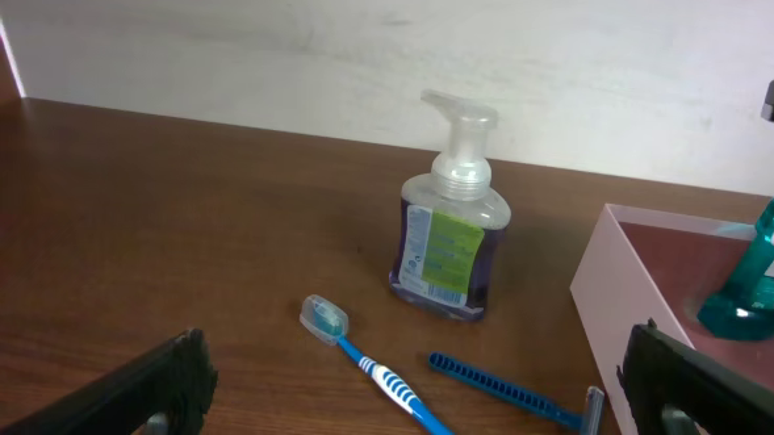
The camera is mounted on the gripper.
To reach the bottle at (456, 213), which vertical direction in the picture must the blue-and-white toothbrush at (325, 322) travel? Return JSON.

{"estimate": "up"}

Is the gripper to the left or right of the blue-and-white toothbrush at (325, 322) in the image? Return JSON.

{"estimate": "right"}

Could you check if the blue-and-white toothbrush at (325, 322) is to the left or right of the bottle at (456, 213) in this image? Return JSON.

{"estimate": "left"}

